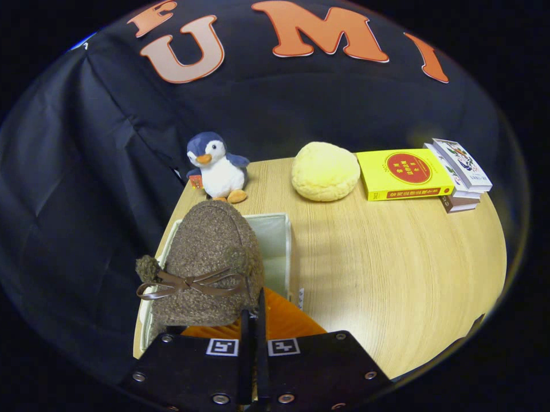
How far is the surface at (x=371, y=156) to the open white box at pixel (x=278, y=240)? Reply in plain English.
It comes to 41.4 cm.

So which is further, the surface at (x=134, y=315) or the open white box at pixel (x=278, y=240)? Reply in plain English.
Looks like the surface at (x=134, y=315).

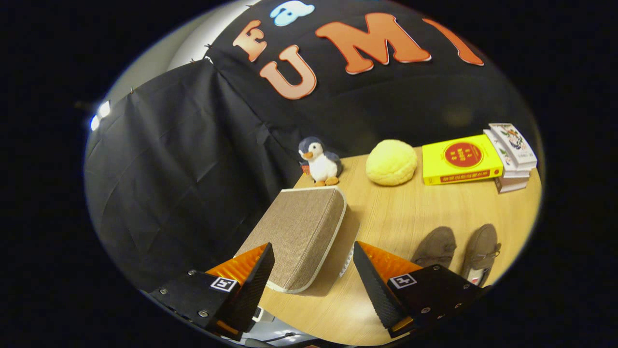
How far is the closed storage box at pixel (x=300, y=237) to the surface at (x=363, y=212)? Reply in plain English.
It comes to 25.6 cm.

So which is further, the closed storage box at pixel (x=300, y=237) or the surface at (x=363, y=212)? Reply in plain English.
Looks like the surface at (x=363, y=212).

